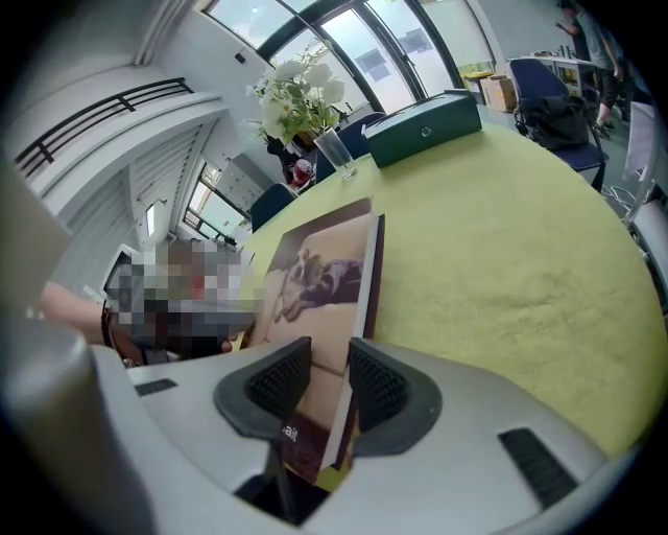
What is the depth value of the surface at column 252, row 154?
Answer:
The picture puts the surface at column 252, row 154 at a depth of 259.4cm.
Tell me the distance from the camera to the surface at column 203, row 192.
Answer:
The surface at column 203, row 192 is at a depth of 355.6cm.
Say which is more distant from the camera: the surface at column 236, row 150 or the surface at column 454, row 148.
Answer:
Of the surface at column 236, row 150 and the surface at column 454, row 148, the one with the larger depth is the surface at column 236, row 150.
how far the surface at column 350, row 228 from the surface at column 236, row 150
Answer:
The direct distance between the surface at column 350, row 228 and the surface at column 236, row 150 works out to 382.7cm.
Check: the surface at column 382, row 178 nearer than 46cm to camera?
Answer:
Yes.
